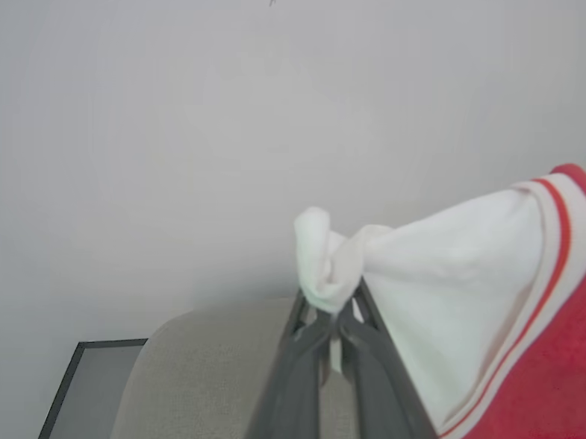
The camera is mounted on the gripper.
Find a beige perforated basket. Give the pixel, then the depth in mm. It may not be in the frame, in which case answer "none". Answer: none
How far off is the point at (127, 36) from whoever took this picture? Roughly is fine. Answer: 381 mm
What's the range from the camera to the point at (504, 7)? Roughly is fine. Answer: 326 mm
